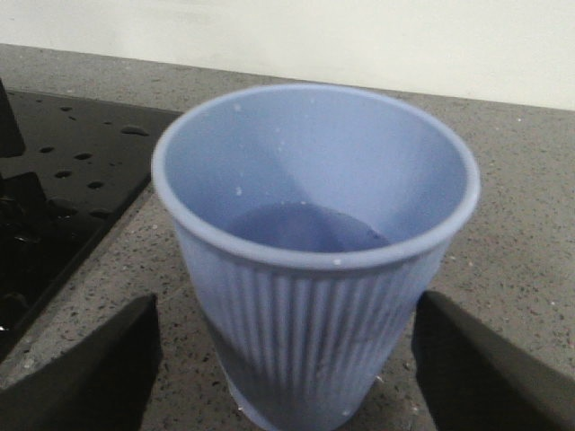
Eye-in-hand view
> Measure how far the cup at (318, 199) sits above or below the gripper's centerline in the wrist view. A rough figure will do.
Up: 2 cm.
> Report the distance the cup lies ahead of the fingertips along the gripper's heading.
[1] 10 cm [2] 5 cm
2
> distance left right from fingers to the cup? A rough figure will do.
Right: 1 cm.
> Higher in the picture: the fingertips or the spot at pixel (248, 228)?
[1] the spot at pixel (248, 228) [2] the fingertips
1
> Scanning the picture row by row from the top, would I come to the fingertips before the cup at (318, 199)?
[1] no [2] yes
1
